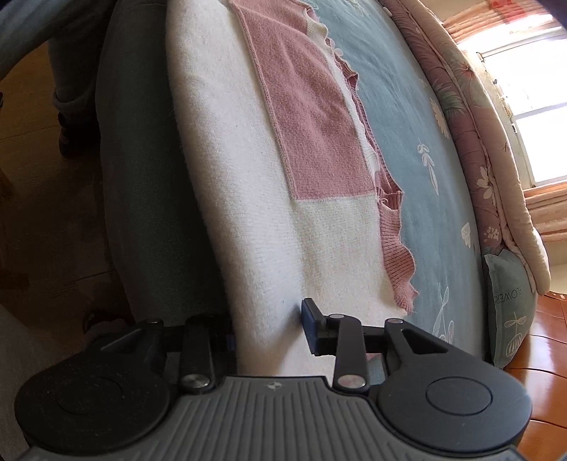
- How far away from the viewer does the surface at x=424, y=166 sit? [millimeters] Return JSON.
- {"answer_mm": 415}
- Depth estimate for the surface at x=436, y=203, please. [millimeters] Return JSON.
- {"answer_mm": 422}
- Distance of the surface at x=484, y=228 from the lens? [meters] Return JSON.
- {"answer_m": 0.636}
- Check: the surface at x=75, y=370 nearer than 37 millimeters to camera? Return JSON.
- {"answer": false}
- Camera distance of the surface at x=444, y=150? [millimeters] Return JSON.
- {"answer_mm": 560}
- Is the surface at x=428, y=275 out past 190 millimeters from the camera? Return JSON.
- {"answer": true}
